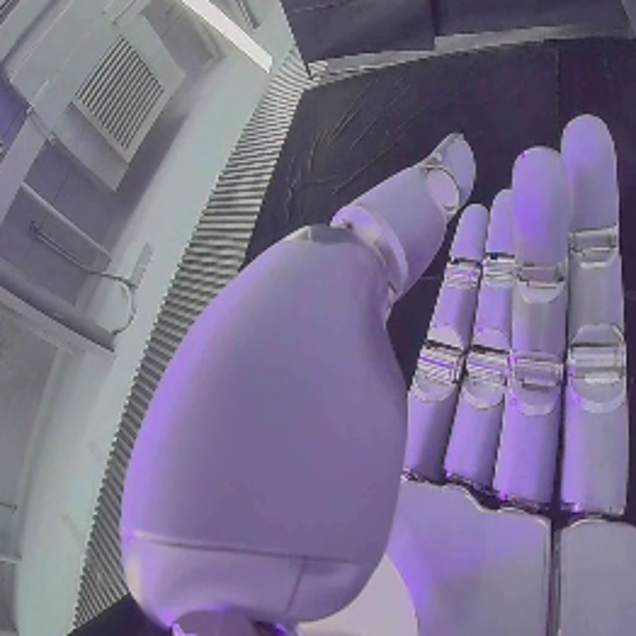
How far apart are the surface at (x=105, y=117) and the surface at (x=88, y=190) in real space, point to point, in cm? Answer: 30.9 centimeters.
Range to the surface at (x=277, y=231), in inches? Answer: 41.3 inches.
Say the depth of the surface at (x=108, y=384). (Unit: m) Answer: 1.222 meters.
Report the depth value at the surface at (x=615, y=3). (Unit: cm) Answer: 59.0 centimeters.
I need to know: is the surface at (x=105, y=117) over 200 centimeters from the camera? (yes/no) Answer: No.
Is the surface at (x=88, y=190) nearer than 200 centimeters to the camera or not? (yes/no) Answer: Yes.
